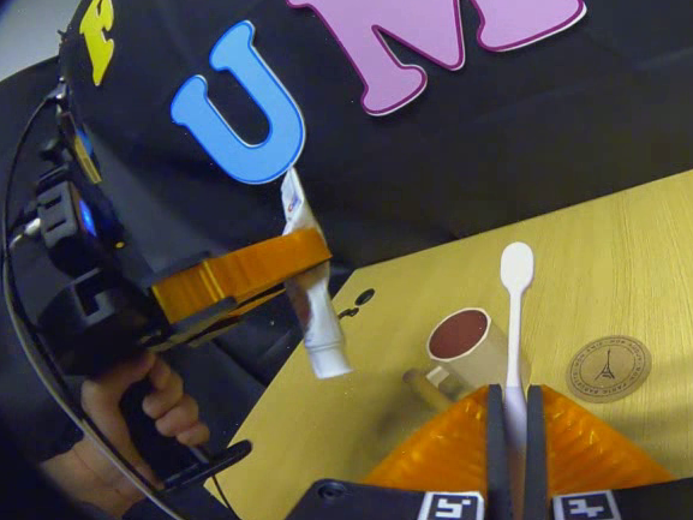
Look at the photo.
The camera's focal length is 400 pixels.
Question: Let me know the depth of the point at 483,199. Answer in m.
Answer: The point at 483,199 sits about 0.616 metres away.

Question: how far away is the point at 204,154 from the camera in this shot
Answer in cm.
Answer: Around 77.3 centimetres.

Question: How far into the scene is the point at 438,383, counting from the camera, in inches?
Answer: It's roughly 14.9 inches from the lens.

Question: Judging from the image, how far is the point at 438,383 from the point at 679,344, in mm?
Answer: Just about 247 millimetres.

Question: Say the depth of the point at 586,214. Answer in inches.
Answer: It's roughly 20.5 inches from the lens.

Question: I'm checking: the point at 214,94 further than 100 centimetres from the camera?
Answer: no

